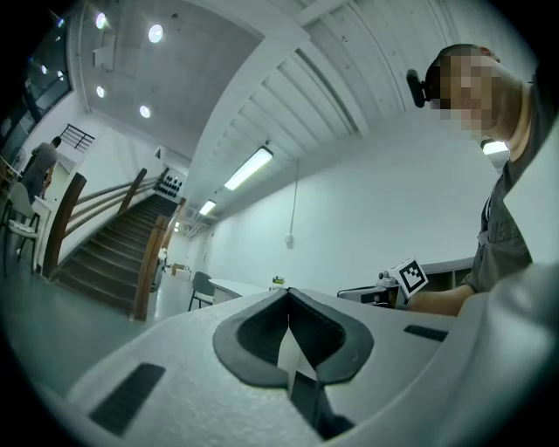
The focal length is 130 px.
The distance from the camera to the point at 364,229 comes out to ninety-two centimetres.
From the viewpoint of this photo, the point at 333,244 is one hundred seven centimetres away.
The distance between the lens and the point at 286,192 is one hundred eighty-six centimetres.
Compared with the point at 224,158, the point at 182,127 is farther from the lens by one hundred sixty-one centimetres.
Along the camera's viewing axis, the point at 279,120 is one hundred thirty-nine centimetres out.
